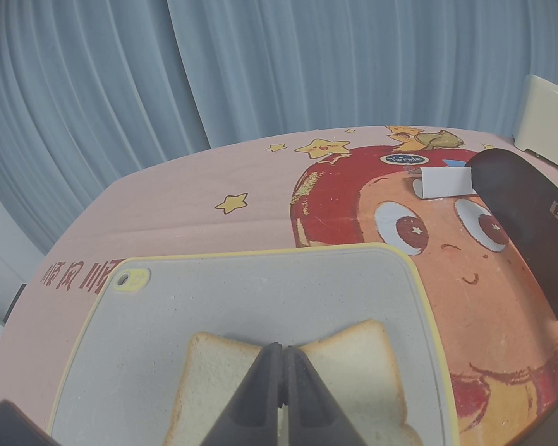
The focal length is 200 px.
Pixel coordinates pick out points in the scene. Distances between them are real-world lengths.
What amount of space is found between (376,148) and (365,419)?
30.3cm

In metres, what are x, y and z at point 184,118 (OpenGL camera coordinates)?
(-0.413, 0.467, -0.797)

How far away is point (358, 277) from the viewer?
11.5cm

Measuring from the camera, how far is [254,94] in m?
0.74

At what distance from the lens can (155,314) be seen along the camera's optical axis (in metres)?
0.12

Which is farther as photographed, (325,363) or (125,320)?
(125,320)

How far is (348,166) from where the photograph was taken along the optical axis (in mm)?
234

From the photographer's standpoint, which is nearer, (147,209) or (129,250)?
(129,250)

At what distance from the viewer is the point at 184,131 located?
829 mm

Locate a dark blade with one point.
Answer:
(543, 231)

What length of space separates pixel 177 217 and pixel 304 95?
754mm

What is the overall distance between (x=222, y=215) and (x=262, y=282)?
100 mm

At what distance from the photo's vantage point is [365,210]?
0.546 ft

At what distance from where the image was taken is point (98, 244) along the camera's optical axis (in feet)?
0.72

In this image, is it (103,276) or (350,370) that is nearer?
(350,370)

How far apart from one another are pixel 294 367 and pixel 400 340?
0.06m

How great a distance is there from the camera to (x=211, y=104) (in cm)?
76.0

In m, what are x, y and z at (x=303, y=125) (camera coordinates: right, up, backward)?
(0.101, 0.419, -0.818)
